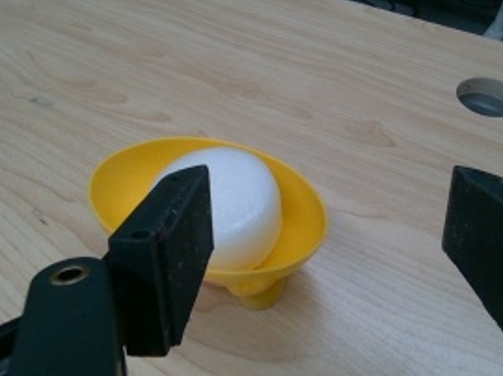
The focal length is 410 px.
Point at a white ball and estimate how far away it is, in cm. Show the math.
Location: (244, 190)
Opposite edges: (196, 151), (264, 257)
Apparent span = sqrt((264 - 196)^2 + (257 - 151)^2) = 126 px
Physical span ≈ 6.4 cm
Depth = focal length * physical span / apparent span = 410 * 6.4 / 126 = 20.8 cm
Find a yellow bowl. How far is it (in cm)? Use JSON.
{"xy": [123, 175], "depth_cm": 22.2}
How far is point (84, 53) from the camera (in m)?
0.38
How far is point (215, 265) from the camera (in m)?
0.18
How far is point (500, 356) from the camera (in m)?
0.20
